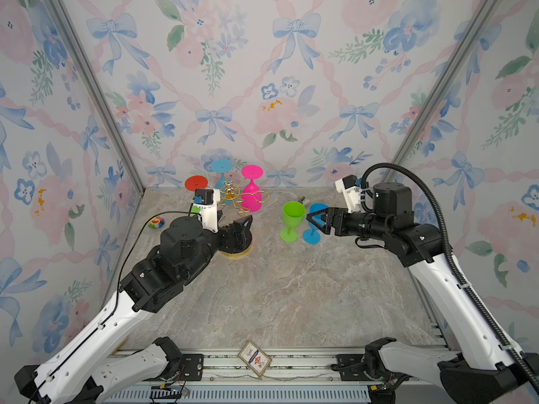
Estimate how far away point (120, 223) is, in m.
1.09
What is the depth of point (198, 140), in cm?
106.5
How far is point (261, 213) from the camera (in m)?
1.14
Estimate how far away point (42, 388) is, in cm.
37.7
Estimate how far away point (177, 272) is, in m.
0.43
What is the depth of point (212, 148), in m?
1.10
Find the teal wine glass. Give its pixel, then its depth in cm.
(221, 166), 88.1 cm
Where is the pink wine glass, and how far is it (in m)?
(251, 194), 0.809 m
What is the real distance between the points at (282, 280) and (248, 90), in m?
0.71
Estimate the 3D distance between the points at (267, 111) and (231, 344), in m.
0.84
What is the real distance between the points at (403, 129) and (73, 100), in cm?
120.7
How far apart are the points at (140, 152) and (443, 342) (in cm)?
134.3
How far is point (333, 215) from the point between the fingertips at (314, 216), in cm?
9.7
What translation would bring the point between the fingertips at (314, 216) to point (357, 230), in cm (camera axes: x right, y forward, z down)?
7.0, -10.6, 3.0
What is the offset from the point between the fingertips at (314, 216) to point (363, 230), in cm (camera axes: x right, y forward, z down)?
7.9, -11.7, 2.9
